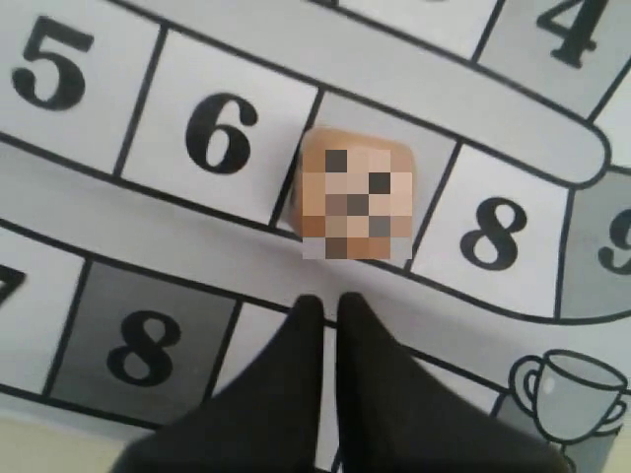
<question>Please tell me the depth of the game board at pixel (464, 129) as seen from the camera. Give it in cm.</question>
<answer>It's 15.1 cm away.</answer>
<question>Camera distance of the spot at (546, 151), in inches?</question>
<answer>Approximately 6.1 in.</answer>
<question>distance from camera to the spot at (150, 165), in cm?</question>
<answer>14.2 cm or so.</answer>
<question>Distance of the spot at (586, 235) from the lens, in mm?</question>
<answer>It's 161 mm away.</answer>
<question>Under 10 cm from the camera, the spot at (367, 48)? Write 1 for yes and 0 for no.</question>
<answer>0</answer>
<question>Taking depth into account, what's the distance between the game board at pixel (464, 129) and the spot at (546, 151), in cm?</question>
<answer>They're about 2.8 cm apart.</answer>
